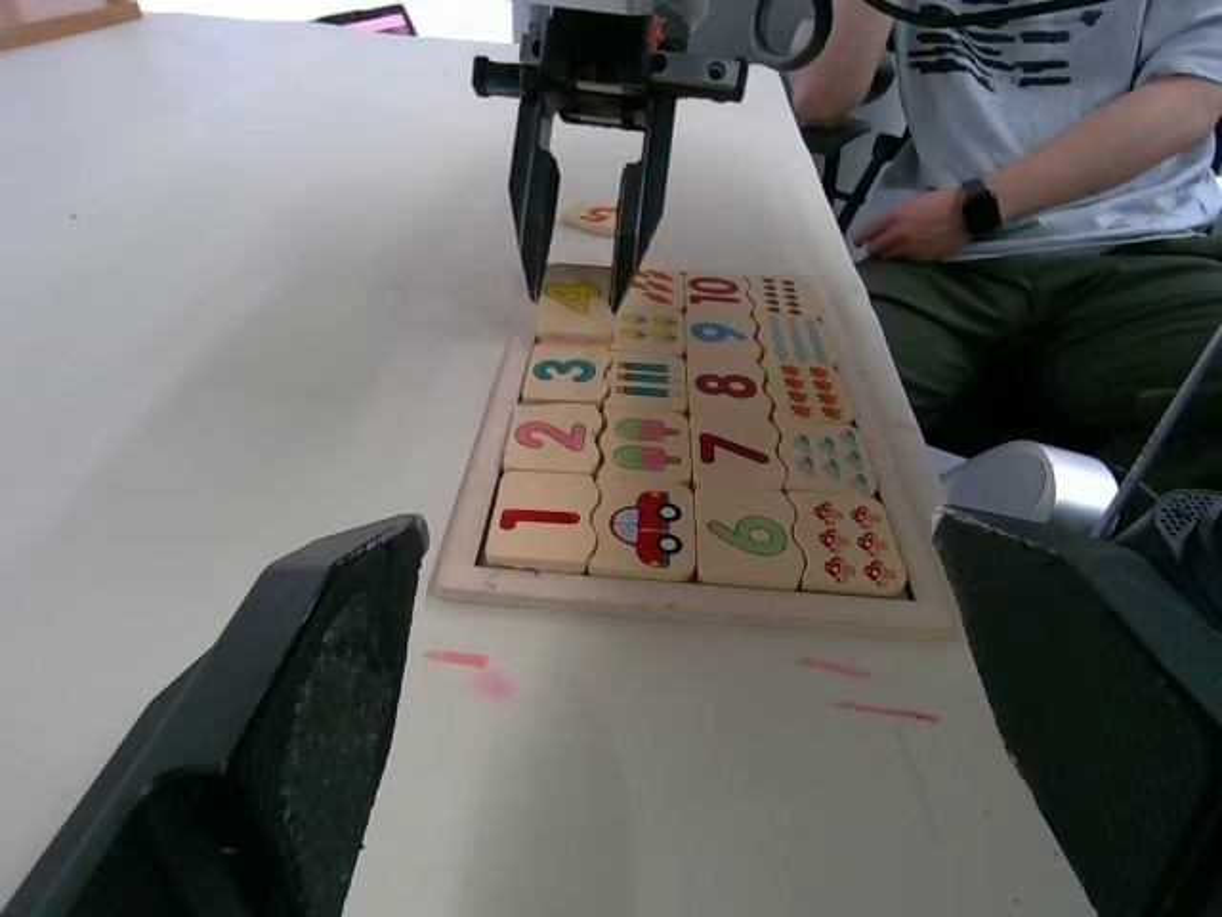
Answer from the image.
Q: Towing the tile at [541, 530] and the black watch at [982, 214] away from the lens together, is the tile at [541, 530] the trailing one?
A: yes
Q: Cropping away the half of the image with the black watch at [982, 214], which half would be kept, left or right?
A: left
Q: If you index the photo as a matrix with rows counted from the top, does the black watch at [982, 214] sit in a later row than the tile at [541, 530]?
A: no
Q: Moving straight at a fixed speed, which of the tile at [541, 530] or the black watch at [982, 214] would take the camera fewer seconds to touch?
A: the tile
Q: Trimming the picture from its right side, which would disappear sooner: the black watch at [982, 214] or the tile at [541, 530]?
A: the black watch
